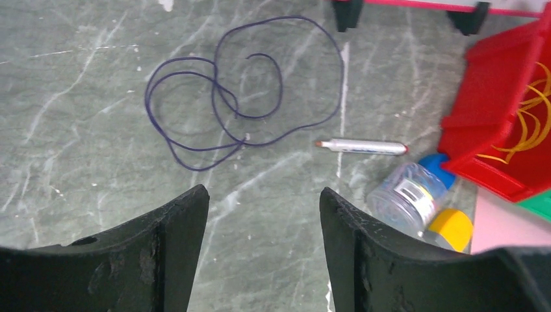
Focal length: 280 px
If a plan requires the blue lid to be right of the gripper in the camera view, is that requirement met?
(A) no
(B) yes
(B)
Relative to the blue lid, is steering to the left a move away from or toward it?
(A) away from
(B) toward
(A)
